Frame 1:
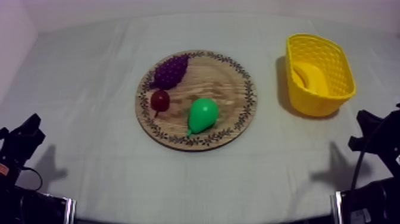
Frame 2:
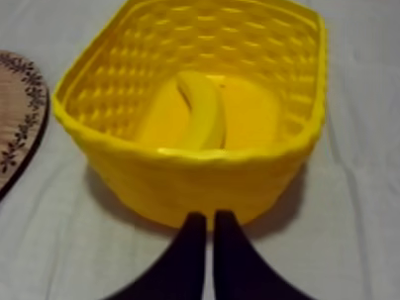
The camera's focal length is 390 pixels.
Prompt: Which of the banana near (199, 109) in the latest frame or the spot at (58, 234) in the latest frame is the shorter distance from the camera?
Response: Closer: the spot at (58, 234) in the latest frame

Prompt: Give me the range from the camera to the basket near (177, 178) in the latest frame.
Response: Its depth is about 21.7 centimetres.

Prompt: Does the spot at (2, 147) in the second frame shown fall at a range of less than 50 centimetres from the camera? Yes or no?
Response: Yes

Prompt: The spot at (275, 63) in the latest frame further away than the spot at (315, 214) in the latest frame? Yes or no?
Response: Yes

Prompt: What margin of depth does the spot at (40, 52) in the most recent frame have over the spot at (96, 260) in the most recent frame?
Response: Depth difference is 18.9 centimetres.

